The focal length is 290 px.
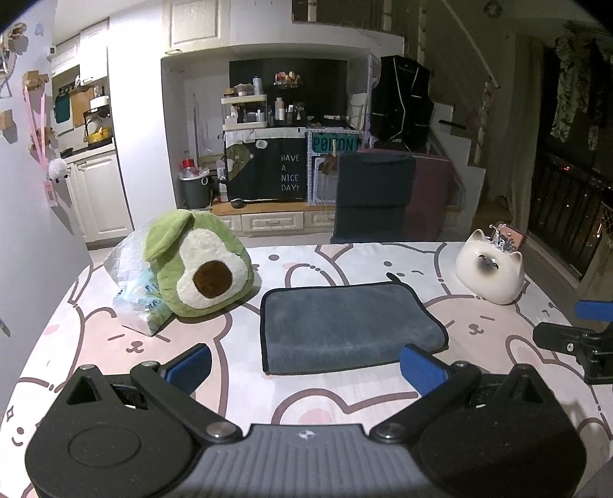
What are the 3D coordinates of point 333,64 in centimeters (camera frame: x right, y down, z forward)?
(22.8, -175.3, 183.7)

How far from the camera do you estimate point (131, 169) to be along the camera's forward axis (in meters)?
1.77

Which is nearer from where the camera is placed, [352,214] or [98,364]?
[98,364]

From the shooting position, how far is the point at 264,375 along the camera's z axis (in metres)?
0.40

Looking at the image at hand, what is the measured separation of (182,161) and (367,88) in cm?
152.1

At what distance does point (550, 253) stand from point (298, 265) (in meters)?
2.82

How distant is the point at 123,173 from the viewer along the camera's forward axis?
1770 millimetres

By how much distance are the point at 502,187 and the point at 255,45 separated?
9.161 feet

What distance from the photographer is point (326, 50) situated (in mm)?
1587

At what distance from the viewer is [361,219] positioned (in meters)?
1.33

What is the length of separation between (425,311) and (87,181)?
2514mm

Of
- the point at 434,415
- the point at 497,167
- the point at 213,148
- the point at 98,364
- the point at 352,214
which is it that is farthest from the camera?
the point at 497,167

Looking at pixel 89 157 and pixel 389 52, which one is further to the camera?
pixel 89 157

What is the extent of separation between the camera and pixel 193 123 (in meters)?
2.01

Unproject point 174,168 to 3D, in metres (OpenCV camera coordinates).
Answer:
(-1.001, -0.854, 1.916)

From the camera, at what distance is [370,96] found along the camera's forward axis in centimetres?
164.3

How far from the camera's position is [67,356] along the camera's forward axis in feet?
1.25

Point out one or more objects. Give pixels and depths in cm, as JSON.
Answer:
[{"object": "grey-blue towel", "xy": [345, 325], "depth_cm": 46.7}, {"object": "dark chair", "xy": [371, 195], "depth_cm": 125.6}, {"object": "plastic bag", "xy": [133, 295], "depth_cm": 41.8}, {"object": "white cat-shaped ceramic", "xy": [490, 268], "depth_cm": 50.9}, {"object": "pink bunny-print cloth", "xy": [345, 398], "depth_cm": 37.0}, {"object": "avocado plush", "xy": [199, 264], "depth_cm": 45.6}]
